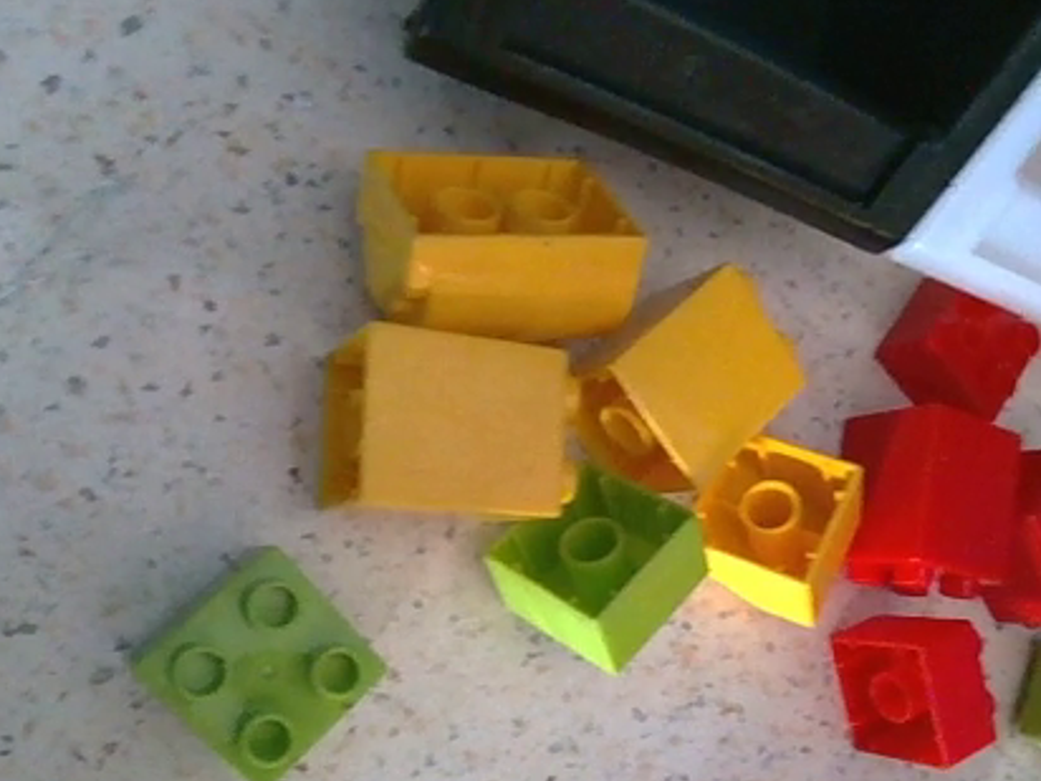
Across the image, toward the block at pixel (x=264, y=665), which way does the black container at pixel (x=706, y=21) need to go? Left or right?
left
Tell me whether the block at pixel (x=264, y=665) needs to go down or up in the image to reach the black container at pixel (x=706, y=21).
up
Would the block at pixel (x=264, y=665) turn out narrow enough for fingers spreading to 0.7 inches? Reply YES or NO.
NO.
